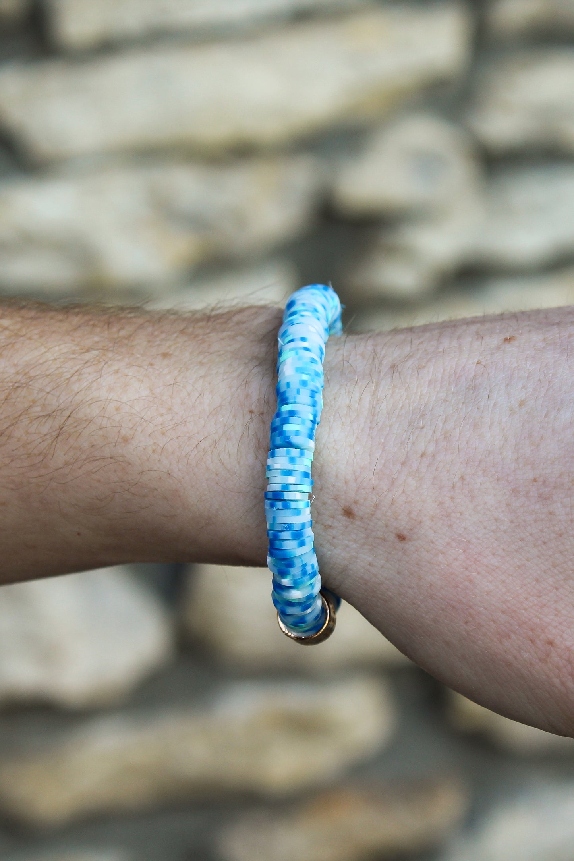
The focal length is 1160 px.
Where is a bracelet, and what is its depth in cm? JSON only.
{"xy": [296, 465], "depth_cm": 22.1}
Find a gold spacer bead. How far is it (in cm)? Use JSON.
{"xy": [323, 629], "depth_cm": 23.1}
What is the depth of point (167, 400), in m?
0.24
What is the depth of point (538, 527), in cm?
21.5
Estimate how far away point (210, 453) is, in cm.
23.8
